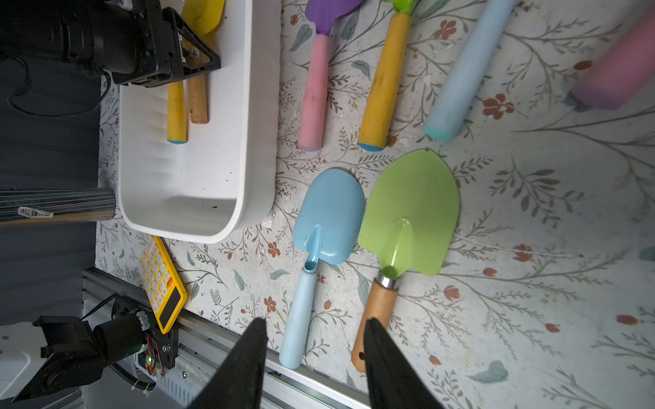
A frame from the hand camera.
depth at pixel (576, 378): 156 millimetres
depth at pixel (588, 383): 153 millimetres
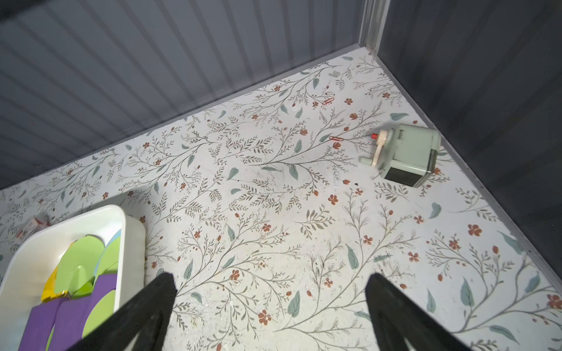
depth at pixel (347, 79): 455 millimetres
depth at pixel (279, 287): 314 millimetres
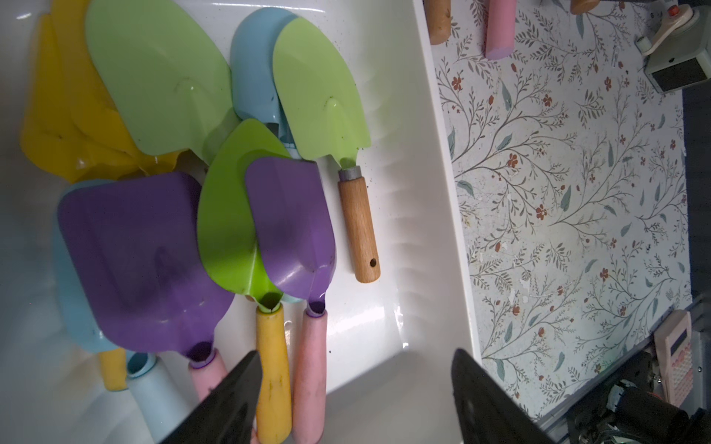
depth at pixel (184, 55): 146 millimetres
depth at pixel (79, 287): 129 millimetres
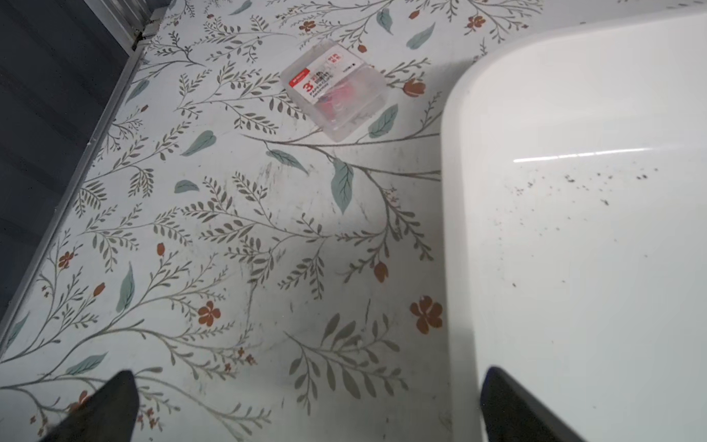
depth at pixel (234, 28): 323 millimetres
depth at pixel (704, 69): 169 millimetres
